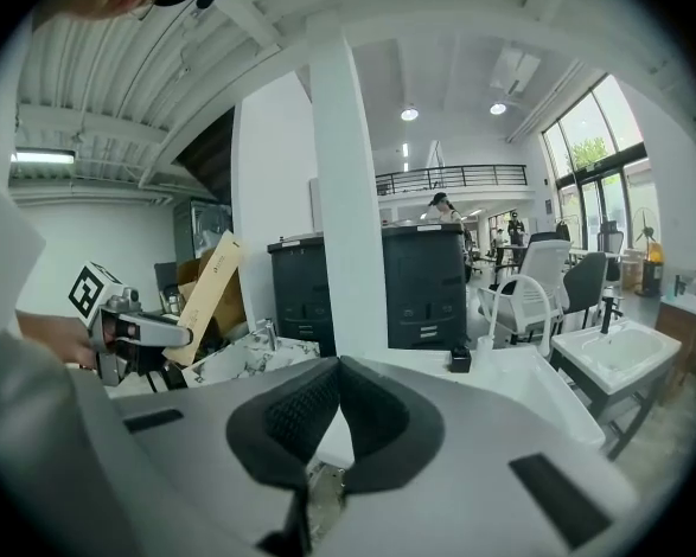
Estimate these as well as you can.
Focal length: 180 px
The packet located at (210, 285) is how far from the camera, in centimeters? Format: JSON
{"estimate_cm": 22.0}

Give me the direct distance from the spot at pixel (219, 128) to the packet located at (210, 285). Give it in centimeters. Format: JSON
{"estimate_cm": 209.0}

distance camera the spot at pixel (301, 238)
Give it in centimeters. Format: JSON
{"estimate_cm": 105.5}

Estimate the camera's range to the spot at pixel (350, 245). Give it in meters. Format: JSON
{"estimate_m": 0.688}

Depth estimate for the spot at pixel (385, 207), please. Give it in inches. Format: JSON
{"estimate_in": 213.7}

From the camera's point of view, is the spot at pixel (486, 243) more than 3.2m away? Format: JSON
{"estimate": true}

